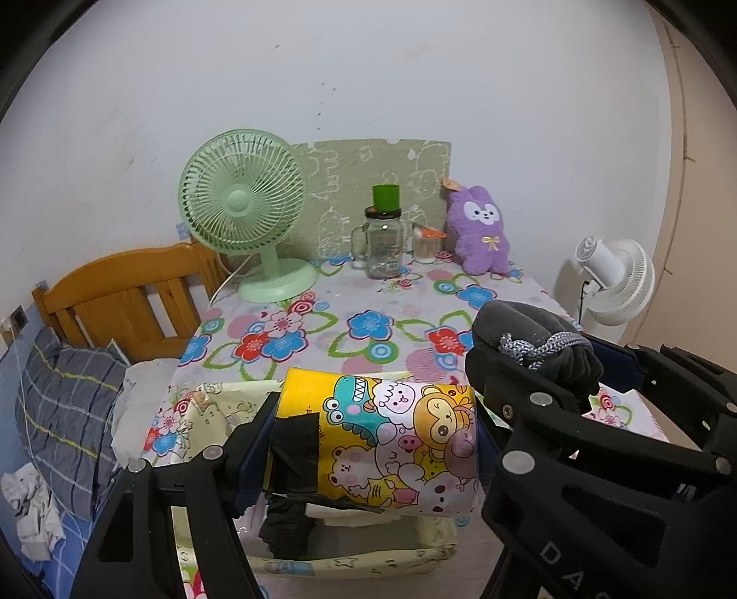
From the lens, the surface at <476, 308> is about 0.482 m away.
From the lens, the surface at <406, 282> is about 0.567 m away.
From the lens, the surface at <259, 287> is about 0.533 m away.
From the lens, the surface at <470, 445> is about 0.089 m away.
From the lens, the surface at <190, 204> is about 0.359 m away.
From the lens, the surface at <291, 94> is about 0.445 m away.
